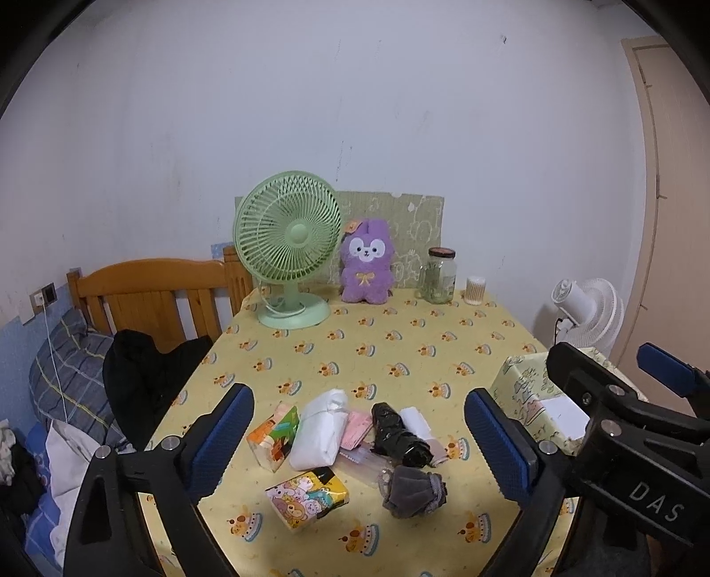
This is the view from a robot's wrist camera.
Please estimate the real-world length of the purple plush seen at column 366, row 251, taking its longest visible dimension. Use m.
0.225

will need to grip the purple plush seen at column 366, row 251, how wide is it
Use m.
0.125

The purple plush seen at column 366, row 251 from the yellow patterned box seen at column 306, row 497, distance (m)?
0.574

Quick one: the green fan seen at column 287, row 223 or the yellow patterned box seen at column 306, row 497, which is farther out from the camera?
green fan

